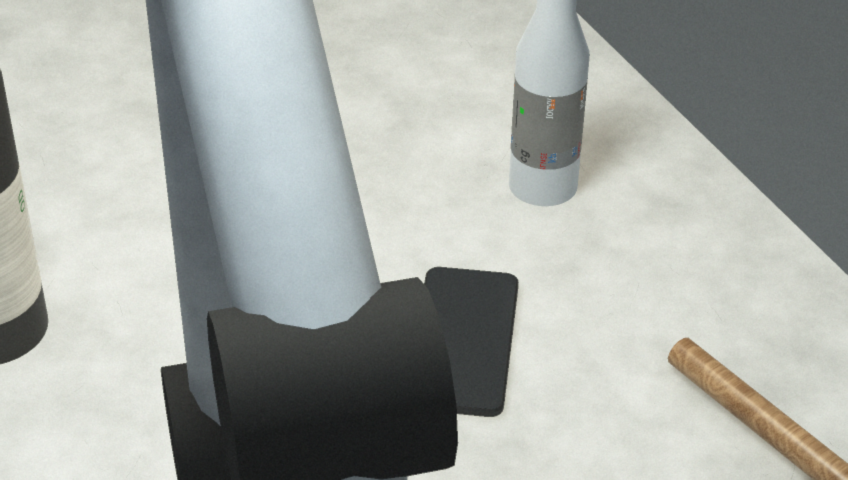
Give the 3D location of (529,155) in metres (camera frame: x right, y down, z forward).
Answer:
(0.088, -0.071, 1.378)

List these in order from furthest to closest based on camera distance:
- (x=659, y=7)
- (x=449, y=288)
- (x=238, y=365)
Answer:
(x=659, y=7), (x=449, y=288), (x=238, y=365)

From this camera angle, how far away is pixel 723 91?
2961 mm

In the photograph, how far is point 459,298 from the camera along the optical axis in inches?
51.46

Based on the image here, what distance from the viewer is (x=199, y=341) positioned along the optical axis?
0.935m

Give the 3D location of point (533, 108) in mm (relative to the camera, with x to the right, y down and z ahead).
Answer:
(89, -107, 1346)

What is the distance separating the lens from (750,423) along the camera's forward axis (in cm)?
120.0

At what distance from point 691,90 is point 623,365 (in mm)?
1768

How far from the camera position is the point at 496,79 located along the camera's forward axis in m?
1.550

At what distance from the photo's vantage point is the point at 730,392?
3.976 ft

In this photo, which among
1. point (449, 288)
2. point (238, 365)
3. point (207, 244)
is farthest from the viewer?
point (449, 288)

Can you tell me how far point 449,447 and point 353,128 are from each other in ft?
2.623

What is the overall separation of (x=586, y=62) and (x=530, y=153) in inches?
3.72

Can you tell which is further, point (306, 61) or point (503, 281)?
point (503, 281)

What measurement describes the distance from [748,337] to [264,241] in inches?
26.20

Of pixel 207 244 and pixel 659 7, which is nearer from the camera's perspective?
pixel 207 244

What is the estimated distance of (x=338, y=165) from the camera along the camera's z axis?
727mm

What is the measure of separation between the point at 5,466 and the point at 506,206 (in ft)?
1.558

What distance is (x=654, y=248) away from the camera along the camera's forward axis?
136.8 cm

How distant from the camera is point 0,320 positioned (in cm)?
123.1

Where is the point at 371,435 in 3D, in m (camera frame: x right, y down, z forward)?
(-0.022, 0.083, 0.703)

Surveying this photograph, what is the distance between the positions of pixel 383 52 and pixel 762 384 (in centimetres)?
53.1

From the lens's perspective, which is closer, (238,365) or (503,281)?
(238,365)
